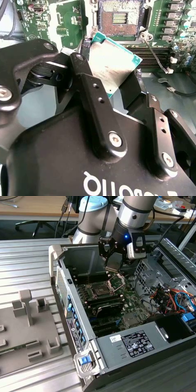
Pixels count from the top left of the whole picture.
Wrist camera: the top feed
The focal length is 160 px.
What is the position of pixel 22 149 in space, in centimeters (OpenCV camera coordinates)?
(-2.7, 1.8, 5.7)

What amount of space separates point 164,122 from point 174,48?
0.616 ft

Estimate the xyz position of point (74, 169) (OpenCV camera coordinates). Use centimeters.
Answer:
(-0.9, 2.6, 5.9)

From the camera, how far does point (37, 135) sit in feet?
0.20

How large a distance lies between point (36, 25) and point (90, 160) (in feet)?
0.76

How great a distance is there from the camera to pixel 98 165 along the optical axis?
0.06 metres

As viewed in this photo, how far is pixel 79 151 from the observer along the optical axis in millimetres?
65

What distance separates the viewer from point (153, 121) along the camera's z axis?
3.78 inches

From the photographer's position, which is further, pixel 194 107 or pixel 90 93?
pixel 194 107

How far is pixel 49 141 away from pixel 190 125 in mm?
203

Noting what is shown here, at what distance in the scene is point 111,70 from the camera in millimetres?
148

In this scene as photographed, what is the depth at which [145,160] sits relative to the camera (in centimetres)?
7.7

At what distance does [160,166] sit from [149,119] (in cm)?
3.6

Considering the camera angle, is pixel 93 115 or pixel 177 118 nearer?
pixel 93 115

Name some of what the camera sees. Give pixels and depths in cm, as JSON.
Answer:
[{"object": "cpu", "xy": [113, 65], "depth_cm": 14.8}]

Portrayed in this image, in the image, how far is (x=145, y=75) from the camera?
286 millimetres

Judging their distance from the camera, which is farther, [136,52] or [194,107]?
[136,52]

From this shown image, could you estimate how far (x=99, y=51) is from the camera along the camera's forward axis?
0.472ft
